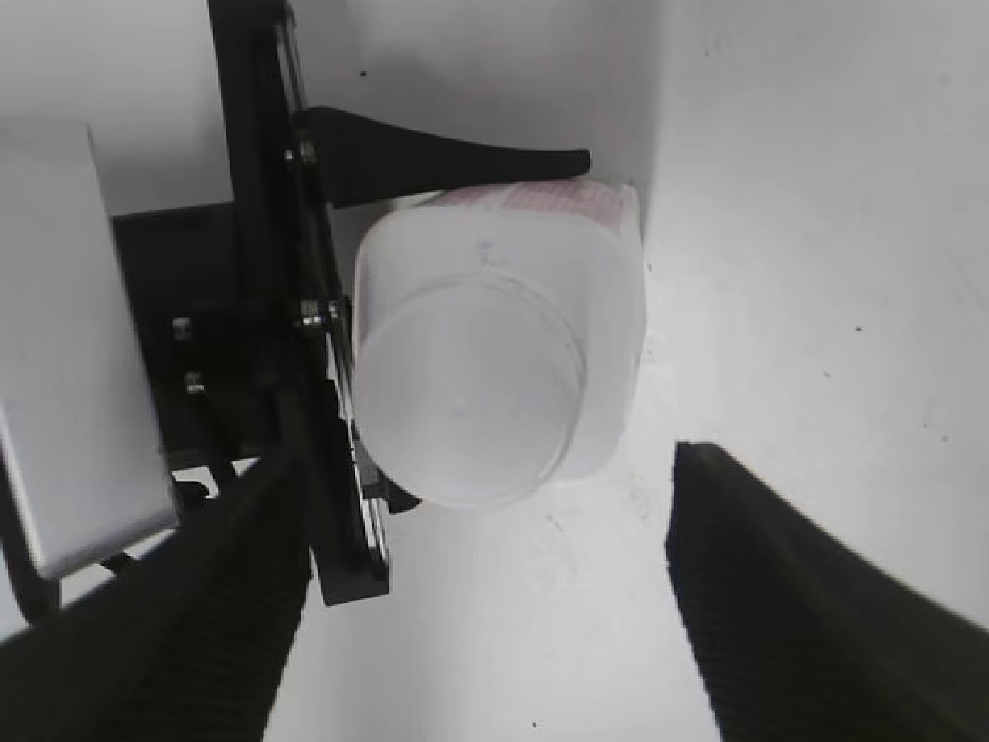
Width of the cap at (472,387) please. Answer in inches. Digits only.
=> 1.5
